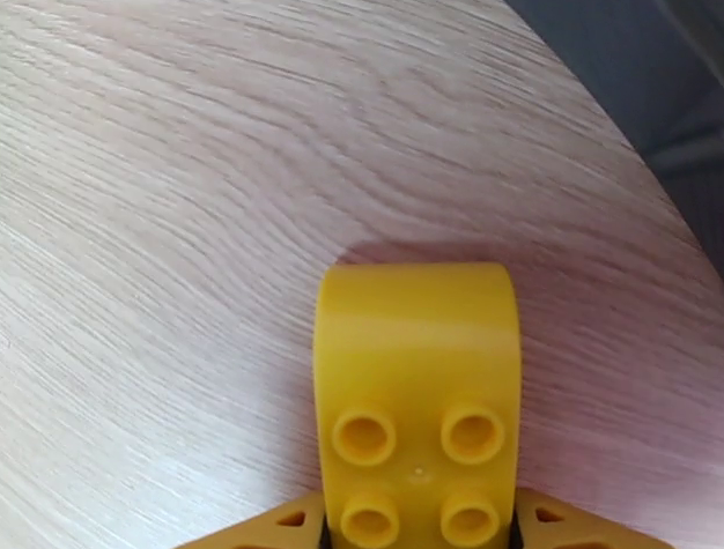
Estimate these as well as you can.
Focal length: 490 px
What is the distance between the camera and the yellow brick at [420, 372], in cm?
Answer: 7.1
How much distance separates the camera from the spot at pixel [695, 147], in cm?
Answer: 5.6
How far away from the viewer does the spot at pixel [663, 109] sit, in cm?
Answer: 5.8
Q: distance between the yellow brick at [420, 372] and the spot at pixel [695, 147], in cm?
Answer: 5.4
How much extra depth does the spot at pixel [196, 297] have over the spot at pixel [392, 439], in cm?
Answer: 2.5
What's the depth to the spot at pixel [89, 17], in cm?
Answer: 9.2
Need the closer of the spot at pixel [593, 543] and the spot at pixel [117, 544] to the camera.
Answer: spot at pixel [593, 543]
